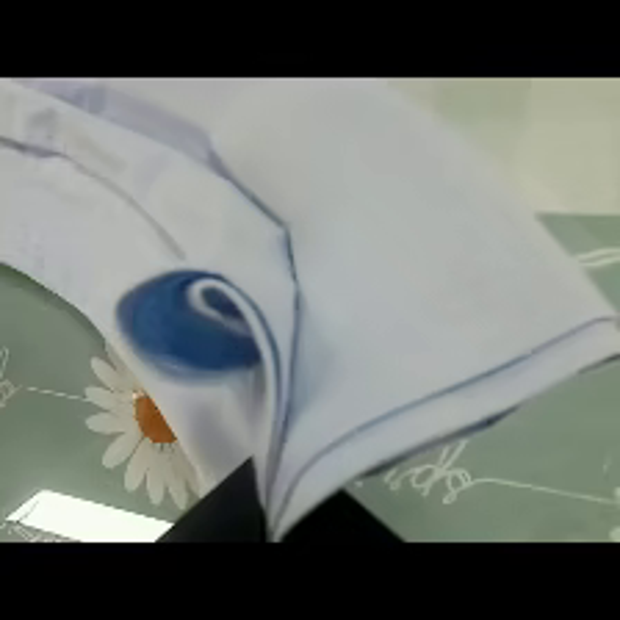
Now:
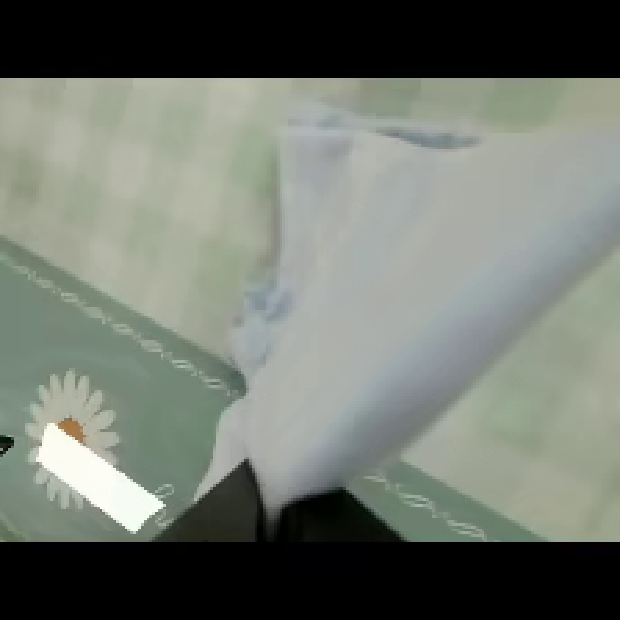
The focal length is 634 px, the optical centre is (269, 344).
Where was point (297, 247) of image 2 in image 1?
out of view
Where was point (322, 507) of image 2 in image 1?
on the gripper
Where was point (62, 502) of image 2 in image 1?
out of view
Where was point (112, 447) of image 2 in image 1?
out of view
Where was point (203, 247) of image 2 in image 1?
out of view
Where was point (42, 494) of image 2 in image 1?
out of view
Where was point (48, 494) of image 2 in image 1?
out of view
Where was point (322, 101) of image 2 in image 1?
out of view
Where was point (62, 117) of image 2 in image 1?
out of view
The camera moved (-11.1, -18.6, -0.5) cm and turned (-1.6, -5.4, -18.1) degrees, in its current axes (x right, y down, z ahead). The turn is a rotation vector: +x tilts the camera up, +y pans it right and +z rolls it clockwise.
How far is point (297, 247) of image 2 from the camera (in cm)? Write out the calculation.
In image 1: out of view, so can't triangulate
Depth by eye ≈ 43.9 cm
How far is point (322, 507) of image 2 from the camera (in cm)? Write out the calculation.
In image 1: it moves with the camera, so can't triangulate
Depth by eye ≈ 15.0 cm
